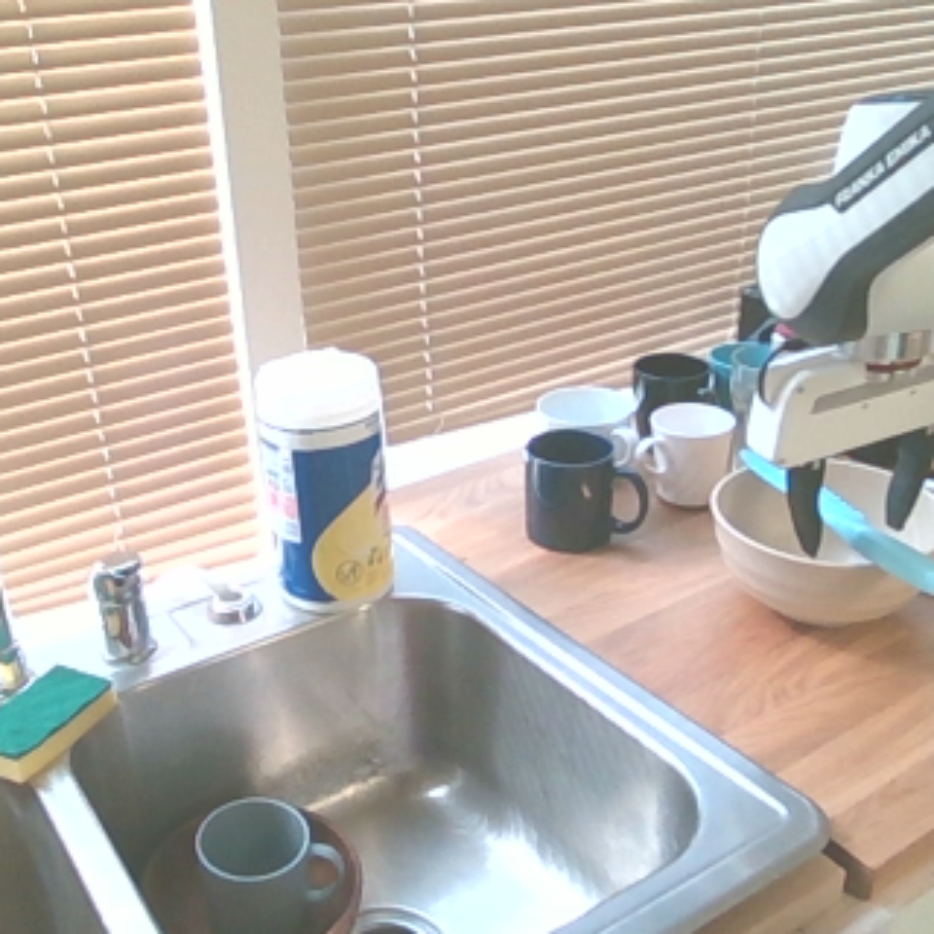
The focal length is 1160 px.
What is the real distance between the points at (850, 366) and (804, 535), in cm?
14.7
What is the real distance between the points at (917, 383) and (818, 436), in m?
0.09
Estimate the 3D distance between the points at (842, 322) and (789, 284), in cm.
3.7
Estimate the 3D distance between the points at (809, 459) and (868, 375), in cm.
7.3
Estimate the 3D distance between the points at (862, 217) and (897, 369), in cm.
23.3
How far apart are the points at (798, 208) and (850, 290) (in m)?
0.06
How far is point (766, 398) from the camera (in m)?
0.82
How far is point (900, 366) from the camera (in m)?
0.82
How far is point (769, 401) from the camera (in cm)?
82.0
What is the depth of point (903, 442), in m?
0.90
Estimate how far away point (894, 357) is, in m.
0.80
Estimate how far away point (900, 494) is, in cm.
91.6
